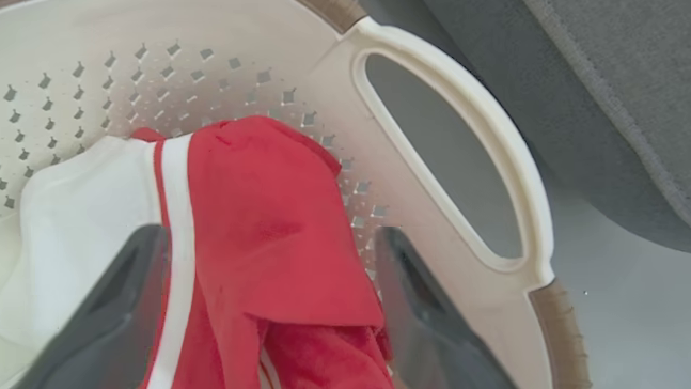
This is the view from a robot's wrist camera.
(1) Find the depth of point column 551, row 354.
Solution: 186 mm
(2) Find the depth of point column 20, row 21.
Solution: 163 mm
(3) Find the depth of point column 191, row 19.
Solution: 198 mm
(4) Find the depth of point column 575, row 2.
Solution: 283 mm
